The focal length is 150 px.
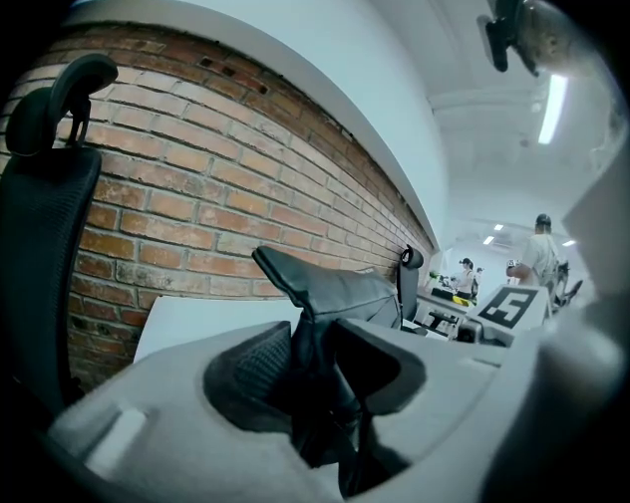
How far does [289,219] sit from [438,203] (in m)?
1.613

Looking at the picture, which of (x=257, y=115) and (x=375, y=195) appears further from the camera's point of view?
(x=375, y=195)

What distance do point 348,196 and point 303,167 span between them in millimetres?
242

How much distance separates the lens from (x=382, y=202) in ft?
2.618

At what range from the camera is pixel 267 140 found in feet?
1.178

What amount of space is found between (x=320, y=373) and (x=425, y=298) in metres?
1.591

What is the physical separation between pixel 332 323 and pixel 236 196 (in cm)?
38.1

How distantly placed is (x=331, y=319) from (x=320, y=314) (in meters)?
0.010

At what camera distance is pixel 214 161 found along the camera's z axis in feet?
0.962

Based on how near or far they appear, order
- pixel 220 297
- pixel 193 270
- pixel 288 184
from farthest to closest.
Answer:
pixel 288 184
pixel 220 297
pixel 193 270

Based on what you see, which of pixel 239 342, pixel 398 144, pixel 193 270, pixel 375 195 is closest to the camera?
pixel 239 342

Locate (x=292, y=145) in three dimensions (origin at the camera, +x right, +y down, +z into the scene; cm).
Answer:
(-7.0, -33.0, 40.8)

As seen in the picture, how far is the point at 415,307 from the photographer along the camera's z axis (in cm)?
115.1

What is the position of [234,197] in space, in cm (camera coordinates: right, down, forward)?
(-20.6, -13.8, 34.6)

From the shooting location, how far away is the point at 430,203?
1.048 metres

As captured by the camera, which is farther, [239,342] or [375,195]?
[375,195]

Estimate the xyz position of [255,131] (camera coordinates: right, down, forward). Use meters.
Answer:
(-0.163, -0.329, 0.331)

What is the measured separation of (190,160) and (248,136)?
0.531 ft

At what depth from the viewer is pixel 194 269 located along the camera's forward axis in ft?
1.037

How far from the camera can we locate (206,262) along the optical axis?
0.333 m

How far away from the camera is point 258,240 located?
0.412 meters

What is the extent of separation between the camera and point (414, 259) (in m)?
0.992

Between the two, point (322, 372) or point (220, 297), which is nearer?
point (322, 372)
